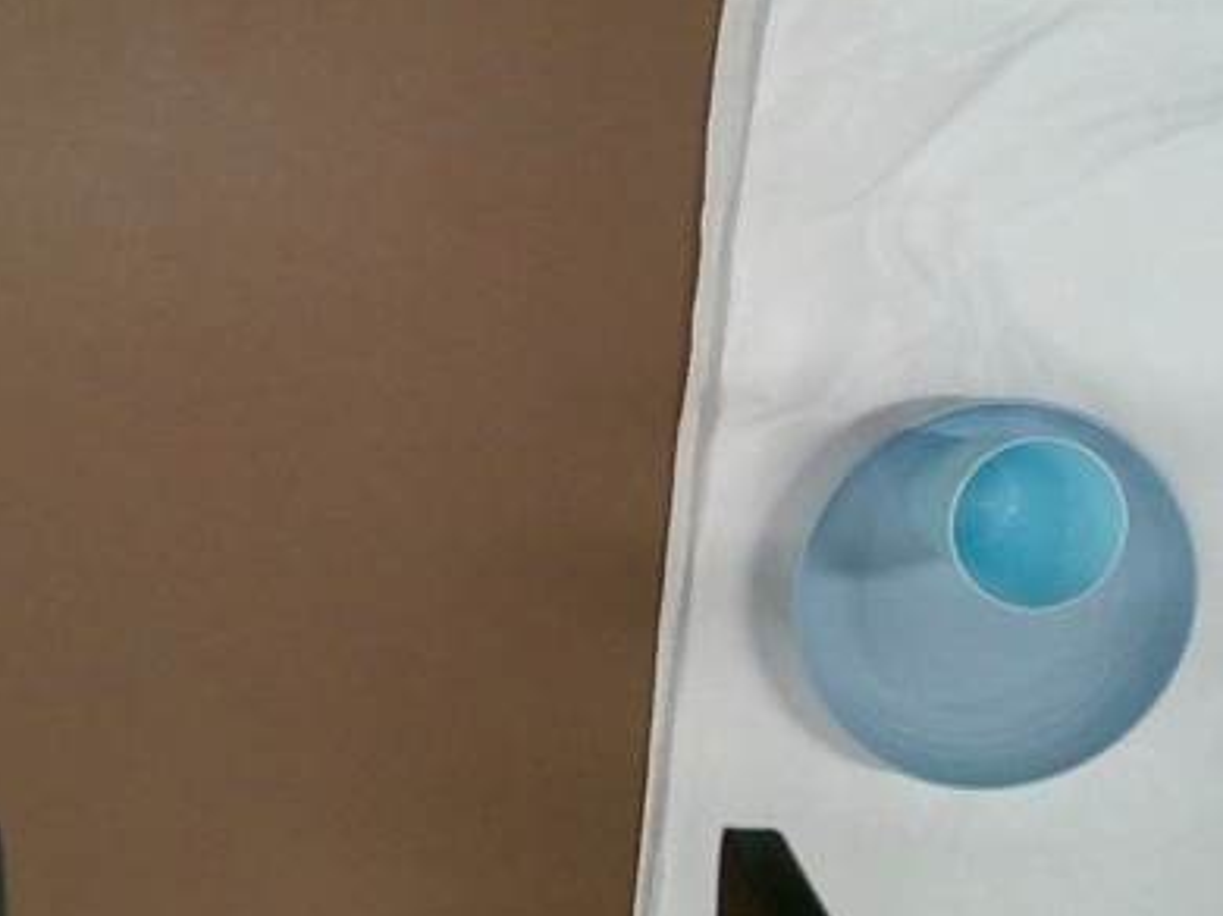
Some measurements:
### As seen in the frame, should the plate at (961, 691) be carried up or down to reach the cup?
up

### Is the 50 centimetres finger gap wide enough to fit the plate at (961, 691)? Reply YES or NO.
YES

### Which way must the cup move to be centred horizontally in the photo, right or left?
left

